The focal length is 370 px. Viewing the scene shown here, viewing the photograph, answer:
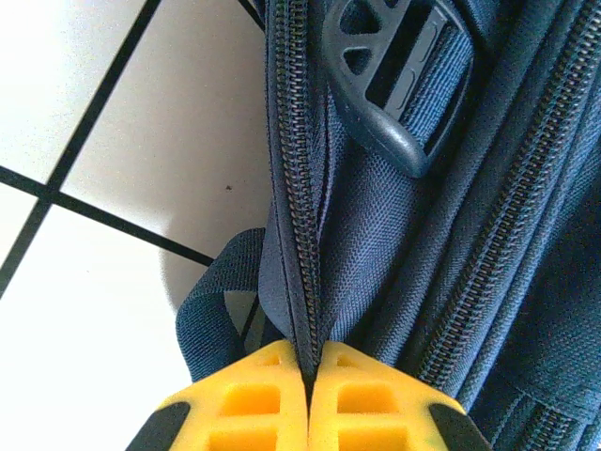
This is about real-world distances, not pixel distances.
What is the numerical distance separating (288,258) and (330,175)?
0.024m

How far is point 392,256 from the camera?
0.094m

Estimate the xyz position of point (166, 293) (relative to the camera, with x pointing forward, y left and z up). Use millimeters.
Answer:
(140, 50, -25)

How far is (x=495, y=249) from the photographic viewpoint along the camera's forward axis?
0.086 meters

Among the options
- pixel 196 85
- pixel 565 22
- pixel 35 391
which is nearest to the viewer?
pixel 565 22

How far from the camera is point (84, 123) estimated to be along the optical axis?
111 mm

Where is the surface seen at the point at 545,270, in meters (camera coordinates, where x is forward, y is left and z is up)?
(0.101, -0.068, -0.012)

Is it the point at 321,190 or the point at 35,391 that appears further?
the point at 35,391

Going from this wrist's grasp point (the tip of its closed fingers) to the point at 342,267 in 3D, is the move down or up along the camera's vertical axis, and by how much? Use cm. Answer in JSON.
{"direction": "up", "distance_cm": 2.5}

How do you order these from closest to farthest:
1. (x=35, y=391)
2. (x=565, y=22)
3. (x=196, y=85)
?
(x=565, y=22) → (x=35, y=391) → (x=196, y=85)

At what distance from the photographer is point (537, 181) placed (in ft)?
0.276

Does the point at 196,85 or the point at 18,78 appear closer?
the point at 18,78

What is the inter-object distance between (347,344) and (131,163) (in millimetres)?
90

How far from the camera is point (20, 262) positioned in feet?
0.339

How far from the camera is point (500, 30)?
9.2cm

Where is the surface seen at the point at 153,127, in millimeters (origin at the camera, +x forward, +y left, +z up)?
(127, 50, 35)

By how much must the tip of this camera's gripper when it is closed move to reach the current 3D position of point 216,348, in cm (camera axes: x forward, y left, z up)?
(4.1, 3.1, -0.9)

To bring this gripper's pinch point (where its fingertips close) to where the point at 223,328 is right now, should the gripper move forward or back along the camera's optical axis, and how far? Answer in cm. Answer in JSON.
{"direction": "forward", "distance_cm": 4.4}

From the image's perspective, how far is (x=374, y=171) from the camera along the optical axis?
0.090 meters

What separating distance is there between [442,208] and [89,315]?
112 mm

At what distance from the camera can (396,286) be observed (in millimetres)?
94

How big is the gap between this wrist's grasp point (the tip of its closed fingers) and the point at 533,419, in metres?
0.062

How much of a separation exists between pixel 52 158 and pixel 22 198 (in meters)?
0.014

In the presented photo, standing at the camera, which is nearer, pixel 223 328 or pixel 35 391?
pixel 35 391

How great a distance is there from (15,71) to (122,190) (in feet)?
0.136

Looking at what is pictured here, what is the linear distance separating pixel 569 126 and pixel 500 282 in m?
0.038

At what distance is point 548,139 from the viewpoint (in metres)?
0.083
